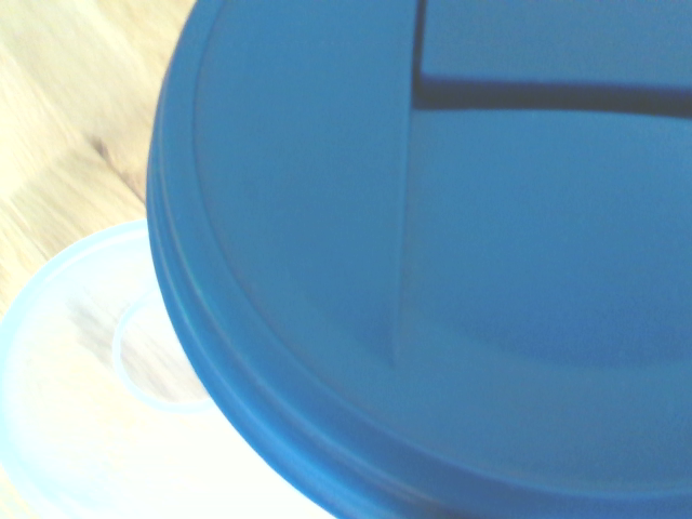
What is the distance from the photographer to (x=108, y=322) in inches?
14.95

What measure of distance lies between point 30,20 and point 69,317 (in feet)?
0.532

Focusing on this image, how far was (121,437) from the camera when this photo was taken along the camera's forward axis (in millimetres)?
391

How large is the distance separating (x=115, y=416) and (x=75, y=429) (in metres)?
0.023

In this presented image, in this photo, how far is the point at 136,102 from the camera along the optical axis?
1.202 feet

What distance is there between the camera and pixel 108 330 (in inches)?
14.98

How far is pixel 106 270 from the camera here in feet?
1.230

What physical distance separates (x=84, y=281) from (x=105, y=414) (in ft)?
0.263

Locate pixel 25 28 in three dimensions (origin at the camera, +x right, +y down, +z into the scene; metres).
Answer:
(-0.170, -0.119, 0.349)

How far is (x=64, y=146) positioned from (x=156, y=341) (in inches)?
4.77

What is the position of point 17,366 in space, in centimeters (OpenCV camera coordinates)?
(-18.6, 6.4, 37.4)

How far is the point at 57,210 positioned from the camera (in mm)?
368

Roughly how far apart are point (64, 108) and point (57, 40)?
36 millimetres

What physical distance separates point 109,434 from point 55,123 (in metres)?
0.181

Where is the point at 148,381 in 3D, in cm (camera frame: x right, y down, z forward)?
(-11.8, 7.6, 39.0)

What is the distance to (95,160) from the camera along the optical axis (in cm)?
36.8

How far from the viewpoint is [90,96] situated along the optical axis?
1.186 feet

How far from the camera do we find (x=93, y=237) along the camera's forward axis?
0.372 meters
